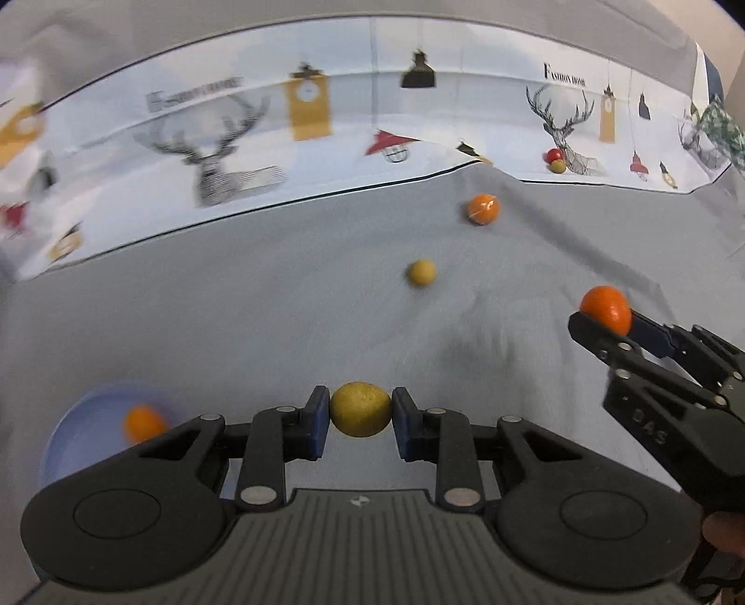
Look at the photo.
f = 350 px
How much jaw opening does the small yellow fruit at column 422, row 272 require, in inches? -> I'd estimate 1.2 inches.
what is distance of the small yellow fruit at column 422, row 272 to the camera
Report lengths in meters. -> Roughly 0.333 meters from the viewpoint.
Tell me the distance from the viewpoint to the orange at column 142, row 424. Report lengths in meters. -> The camera is 0.220 meters from the orange at column 142, row 424.
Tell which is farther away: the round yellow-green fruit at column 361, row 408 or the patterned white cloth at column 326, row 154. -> The patterned white cloth is the more distant one.
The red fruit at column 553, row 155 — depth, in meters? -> It's about 0.485 meters away.
